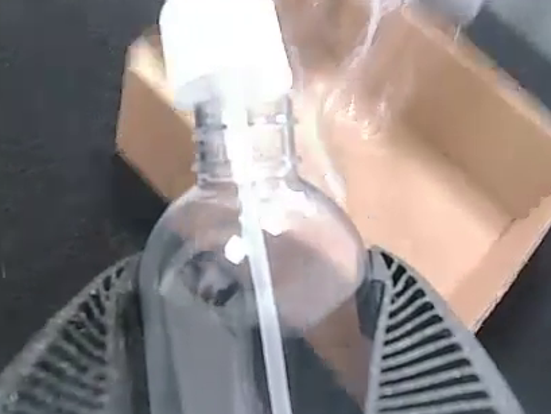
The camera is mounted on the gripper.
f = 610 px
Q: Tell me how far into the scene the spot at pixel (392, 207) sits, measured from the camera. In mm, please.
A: 295 mm
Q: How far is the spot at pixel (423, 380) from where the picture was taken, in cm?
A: 9.5 cm
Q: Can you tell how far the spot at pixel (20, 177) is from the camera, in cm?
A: 24.3 cm
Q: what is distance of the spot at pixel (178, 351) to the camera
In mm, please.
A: 111 mm
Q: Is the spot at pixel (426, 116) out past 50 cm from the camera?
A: No
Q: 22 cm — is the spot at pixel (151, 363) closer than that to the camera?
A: Yes
